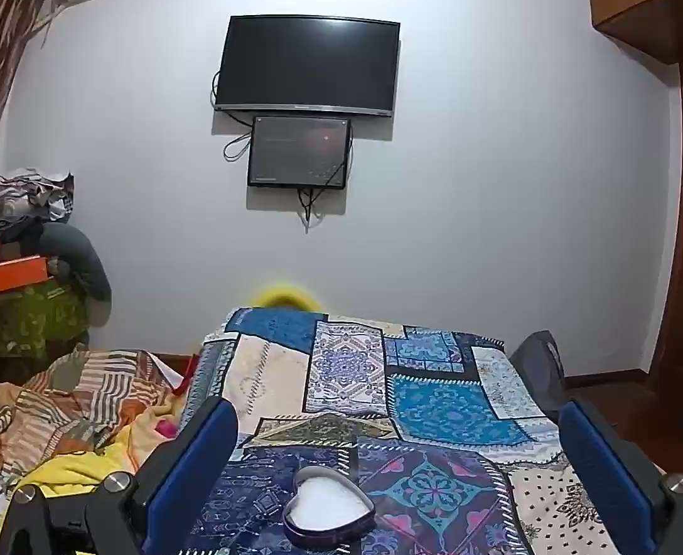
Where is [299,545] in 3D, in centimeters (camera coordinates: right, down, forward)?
(-5.5, 28.0, 33.5)

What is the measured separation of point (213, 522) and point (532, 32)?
212.3 centimetres

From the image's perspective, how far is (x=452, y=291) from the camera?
1.693 meters

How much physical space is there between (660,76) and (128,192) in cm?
296.6

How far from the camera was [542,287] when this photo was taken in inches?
67.06

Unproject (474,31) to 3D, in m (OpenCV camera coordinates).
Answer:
(0.568, -1.153, 1.447)

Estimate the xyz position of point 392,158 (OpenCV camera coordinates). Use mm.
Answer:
(206, -503, 1563)

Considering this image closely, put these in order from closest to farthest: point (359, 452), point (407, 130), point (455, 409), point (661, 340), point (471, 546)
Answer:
point (471, 546), point (359, 452), point (455, 409), point (407, 130), point (661, 340)

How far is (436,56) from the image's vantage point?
147.3cm

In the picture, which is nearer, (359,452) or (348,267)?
(359,452)

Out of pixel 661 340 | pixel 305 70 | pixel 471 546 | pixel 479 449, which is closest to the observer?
pixel 471 546

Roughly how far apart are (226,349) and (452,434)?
1.619 feet

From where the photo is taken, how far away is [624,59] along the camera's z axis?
146.4cm

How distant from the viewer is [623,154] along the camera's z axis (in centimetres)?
157.2

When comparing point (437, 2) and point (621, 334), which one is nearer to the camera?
point (437, 2)

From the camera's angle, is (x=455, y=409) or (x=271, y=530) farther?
(x=455, y=409)

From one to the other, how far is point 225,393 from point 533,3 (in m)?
2.108

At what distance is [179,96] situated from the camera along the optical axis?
4.833ft

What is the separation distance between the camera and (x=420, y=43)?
1.460m

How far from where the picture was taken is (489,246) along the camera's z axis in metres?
1.653

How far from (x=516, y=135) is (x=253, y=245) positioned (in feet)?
4.185

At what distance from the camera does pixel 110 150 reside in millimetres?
1498

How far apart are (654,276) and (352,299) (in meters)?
1.779
